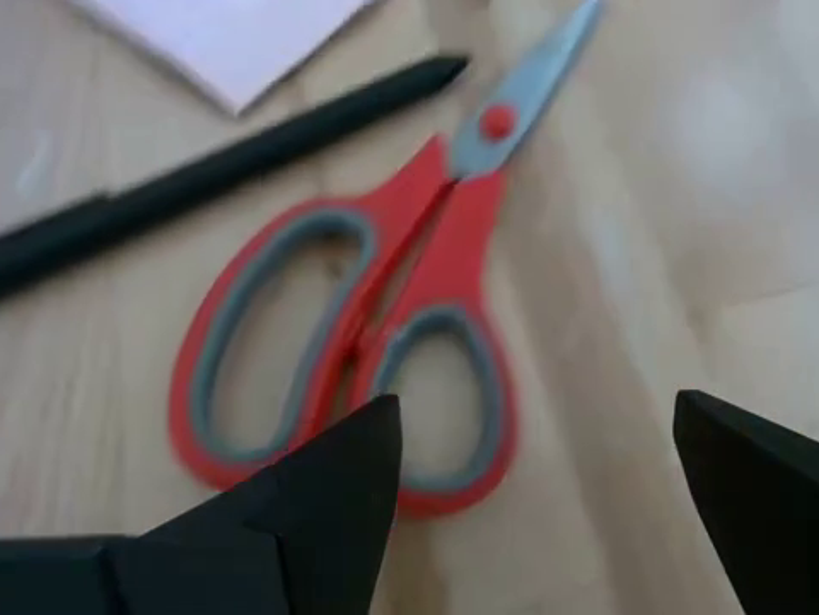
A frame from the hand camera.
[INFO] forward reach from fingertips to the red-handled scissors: 5 cm
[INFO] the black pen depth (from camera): 12 cm
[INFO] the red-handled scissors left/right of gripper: left
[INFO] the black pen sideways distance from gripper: 11 cm to the left
